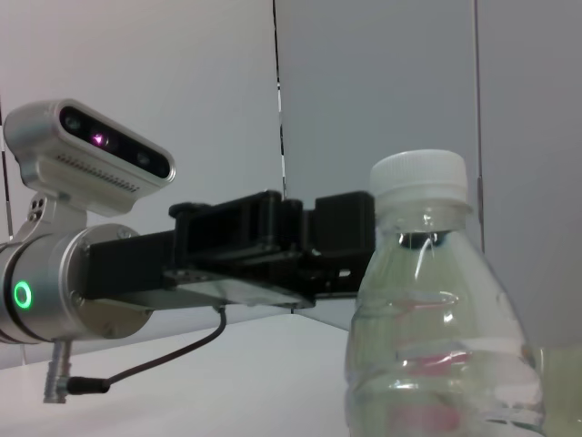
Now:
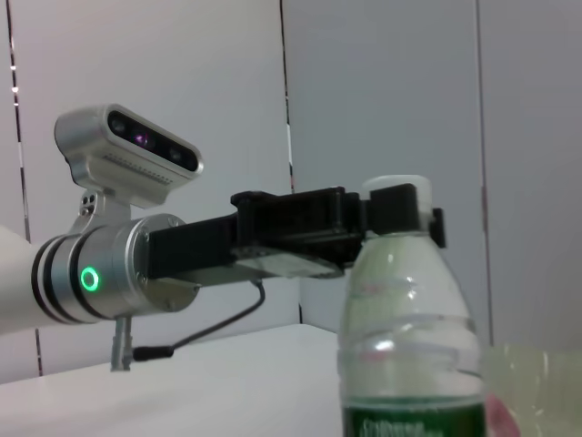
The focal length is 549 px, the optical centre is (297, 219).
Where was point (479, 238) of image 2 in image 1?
[474, 232]
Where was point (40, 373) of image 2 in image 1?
[24, 361]
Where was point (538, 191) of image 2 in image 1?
[536, 185]
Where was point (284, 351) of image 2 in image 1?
[272, 344]
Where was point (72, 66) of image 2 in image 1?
[55, 47]
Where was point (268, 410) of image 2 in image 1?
[254, 406]
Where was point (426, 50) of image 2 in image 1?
[422, 36]
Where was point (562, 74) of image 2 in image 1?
[563, 63]
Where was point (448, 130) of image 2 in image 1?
[444, 120]
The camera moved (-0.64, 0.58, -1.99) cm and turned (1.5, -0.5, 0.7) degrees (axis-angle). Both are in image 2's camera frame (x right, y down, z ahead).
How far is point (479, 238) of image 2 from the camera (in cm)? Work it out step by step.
In image 1: (474, 232)
Lens distortion: small
Without the rotation = (474, 232) rotated by (-1.5, 0.5, -0.7) degrees = (480, 244)
Shift in y = 244 - 238 = 6 px, too small to triangulate
Depth: about 59.8 cm
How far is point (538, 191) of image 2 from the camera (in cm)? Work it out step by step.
In image 1: (536, 185)
Lens distortion: small
Without the rotation = (536, 185) rotated by (-1.5, 0.5, -0.7) degrees = (541, 196)
Shift in y = 196 - 191 = 5 px, too small to triangulate
Depth: about 53.2 cm
